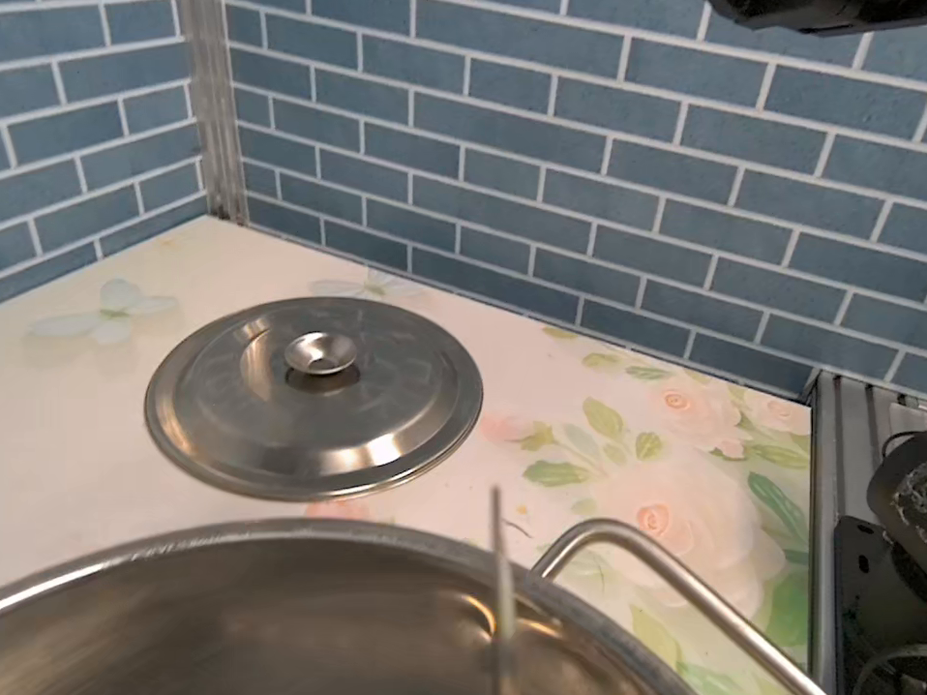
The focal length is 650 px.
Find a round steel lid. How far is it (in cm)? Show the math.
Position in the image: (305, 403)
Opposite edges: (144, 399), (483, 399)
Size in the image = 483 - 144 = 339 px
Actual size ~ 25.5 cm
Distance from the camera = focal length * actual size / size in the image = 650 * 25.5 / 339 = 48.9 cm
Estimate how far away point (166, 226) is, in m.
0.74
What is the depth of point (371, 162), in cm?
71.1
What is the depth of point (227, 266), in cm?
67.1
